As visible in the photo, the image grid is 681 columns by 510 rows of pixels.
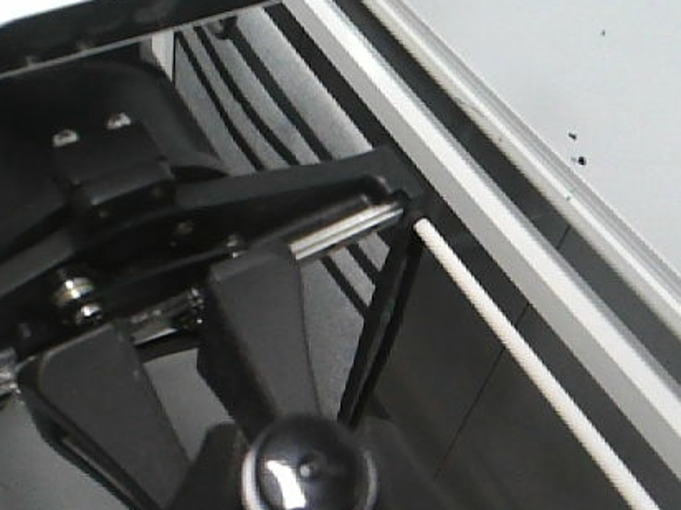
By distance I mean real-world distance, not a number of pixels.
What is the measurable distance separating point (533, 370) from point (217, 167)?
28.7cm

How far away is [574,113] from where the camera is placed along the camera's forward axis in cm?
36.2

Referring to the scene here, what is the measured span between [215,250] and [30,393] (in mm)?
51

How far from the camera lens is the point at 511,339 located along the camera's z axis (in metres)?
0.442

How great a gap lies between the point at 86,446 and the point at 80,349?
0.77 inches

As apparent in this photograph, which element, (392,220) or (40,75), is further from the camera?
(392,220)

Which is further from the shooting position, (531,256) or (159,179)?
(531,256)

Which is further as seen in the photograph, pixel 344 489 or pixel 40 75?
pixel 40 75

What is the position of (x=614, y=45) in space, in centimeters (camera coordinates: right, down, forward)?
(11.0, -8.5, 33.5)

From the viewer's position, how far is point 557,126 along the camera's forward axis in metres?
0.372

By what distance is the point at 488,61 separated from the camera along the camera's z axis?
1.325 ft

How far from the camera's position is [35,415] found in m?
0.171

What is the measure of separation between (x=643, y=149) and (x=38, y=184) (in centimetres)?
25.0

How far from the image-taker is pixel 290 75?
1.929ft

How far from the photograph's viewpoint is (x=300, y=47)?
0.567 m

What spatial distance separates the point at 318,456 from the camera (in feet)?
0.301

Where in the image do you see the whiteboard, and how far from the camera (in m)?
[633,20], 0.324 m

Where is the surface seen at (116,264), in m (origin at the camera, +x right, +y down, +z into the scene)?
(-0.049, 0.002, 0.175)
